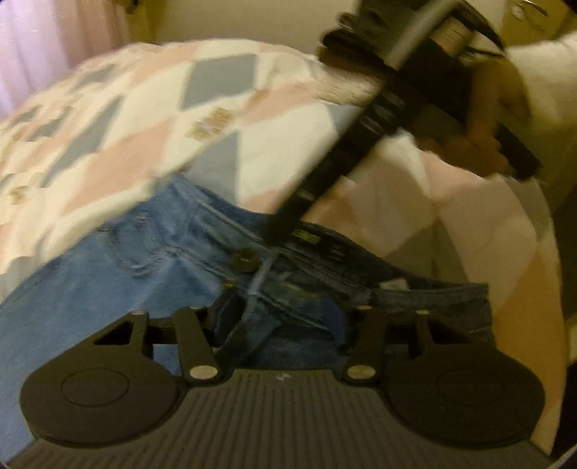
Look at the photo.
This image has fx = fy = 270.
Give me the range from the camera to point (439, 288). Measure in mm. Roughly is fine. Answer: 190 mm
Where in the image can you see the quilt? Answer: (144, 119)
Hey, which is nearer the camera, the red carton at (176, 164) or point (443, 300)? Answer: No red carton in view
